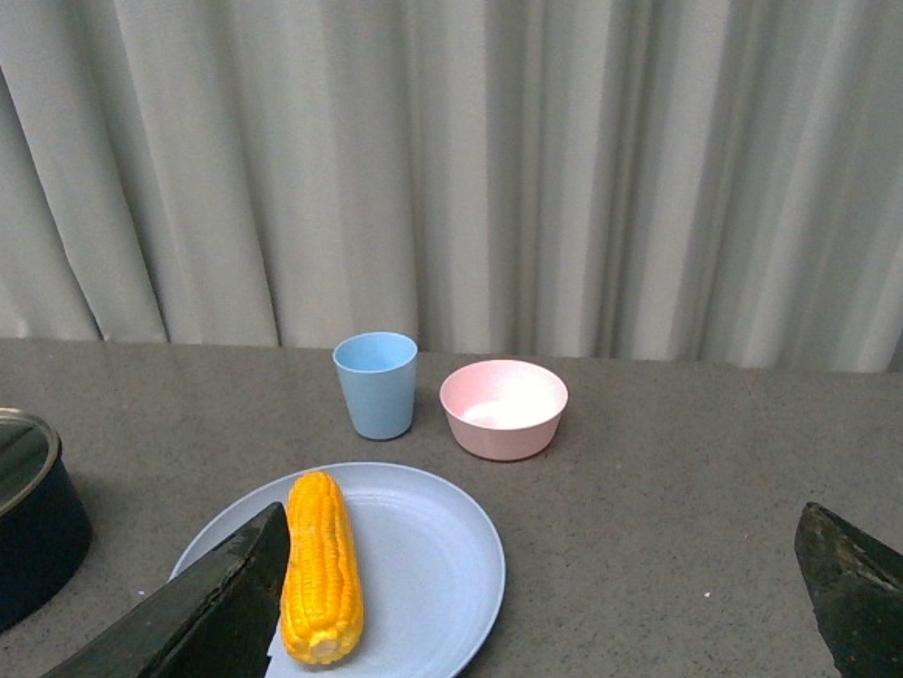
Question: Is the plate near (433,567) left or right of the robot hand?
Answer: That's left.

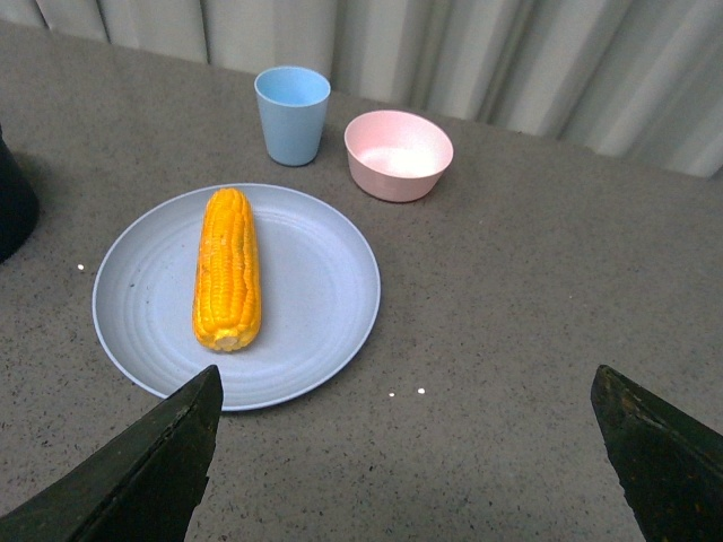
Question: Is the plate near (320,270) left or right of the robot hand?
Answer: That's left.

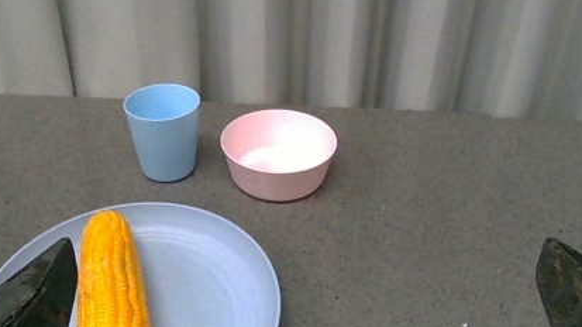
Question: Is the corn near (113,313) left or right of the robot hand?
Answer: That's left.

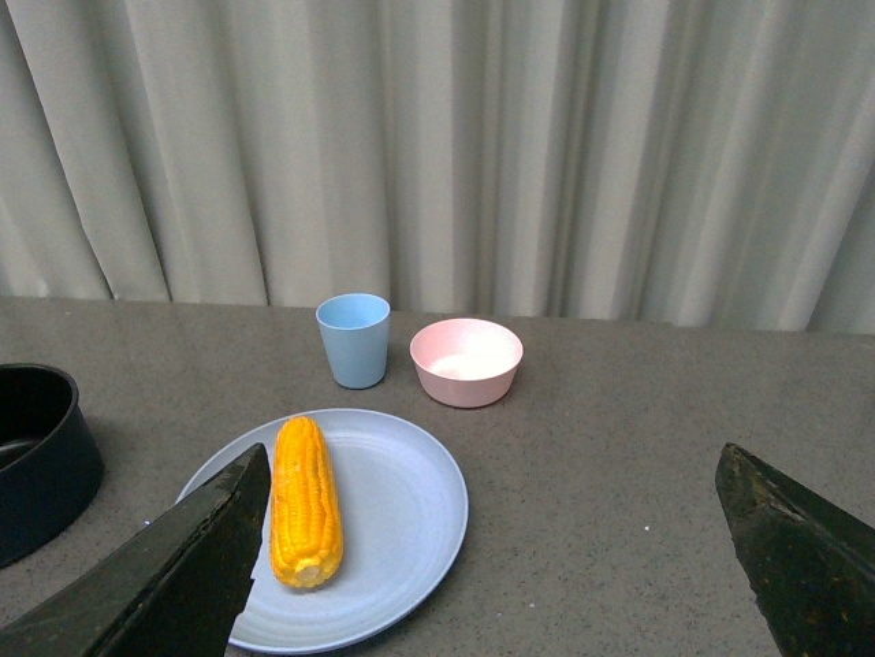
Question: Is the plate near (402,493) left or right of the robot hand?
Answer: That's left.

